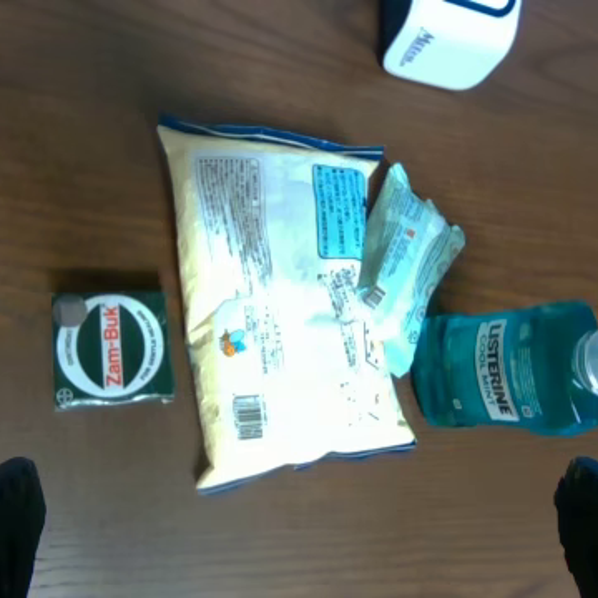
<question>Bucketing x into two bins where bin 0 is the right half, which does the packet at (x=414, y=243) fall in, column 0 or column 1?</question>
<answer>column 0</answer>
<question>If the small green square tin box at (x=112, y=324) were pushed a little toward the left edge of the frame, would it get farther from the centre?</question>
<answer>yes</answer>
